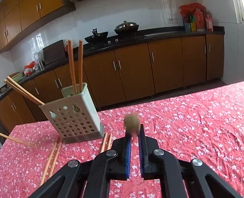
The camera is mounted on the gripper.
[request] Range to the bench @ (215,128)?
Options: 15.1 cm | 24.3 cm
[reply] 24.3 cm
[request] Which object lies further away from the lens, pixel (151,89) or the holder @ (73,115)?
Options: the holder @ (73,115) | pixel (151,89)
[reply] pixel (151,89)
